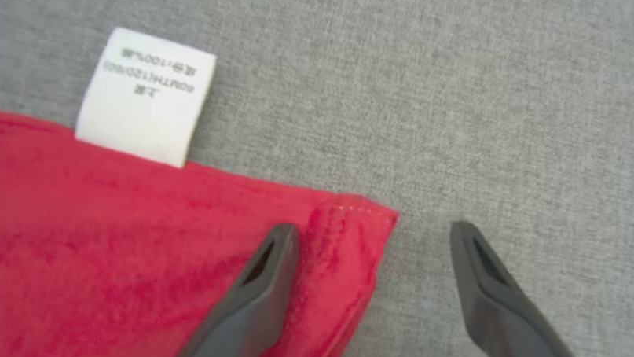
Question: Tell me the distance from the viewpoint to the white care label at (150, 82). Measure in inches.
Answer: 4.1

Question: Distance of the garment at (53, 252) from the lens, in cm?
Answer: 8.6

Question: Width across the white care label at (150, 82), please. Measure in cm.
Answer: 2.9

